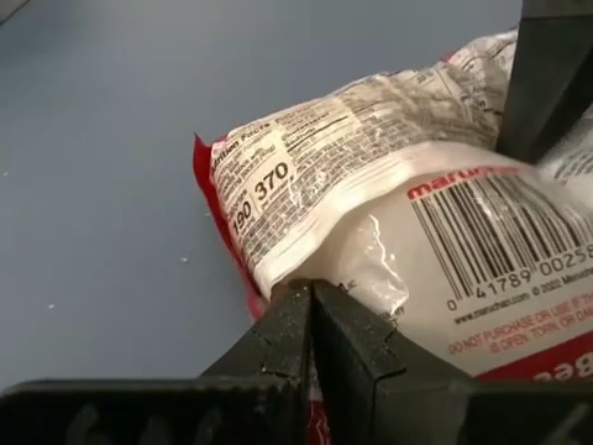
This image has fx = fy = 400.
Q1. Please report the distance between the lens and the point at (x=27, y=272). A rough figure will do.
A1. 146 mm

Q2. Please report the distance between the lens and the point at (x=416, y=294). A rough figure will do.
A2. 86 mm

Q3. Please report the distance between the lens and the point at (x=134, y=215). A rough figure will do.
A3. 156 mm

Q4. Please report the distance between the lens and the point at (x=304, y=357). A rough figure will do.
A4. 66 mm

